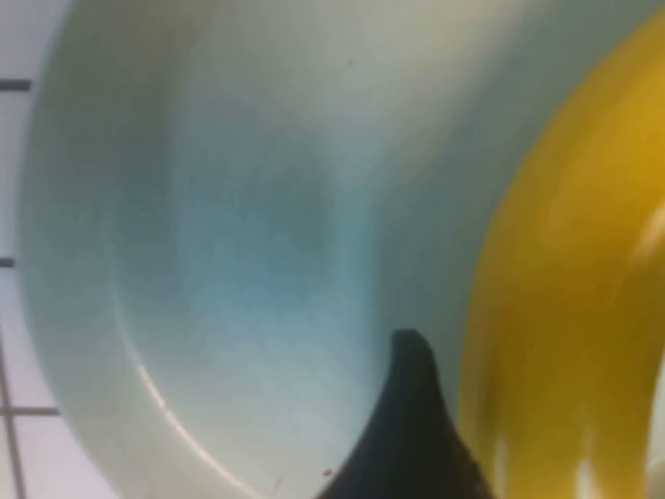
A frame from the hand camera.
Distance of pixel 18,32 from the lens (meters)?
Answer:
0.124
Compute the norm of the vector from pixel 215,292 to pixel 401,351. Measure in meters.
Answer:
0.052
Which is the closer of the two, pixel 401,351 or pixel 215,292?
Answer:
pixel 401,351
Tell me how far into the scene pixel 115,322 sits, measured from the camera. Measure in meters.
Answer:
0.137
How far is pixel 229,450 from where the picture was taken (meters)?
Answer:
0.153
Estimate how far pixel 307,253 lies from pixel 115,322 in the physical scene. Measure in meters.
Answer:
0.044
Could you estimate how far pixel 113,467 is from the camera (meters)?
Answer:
0.144
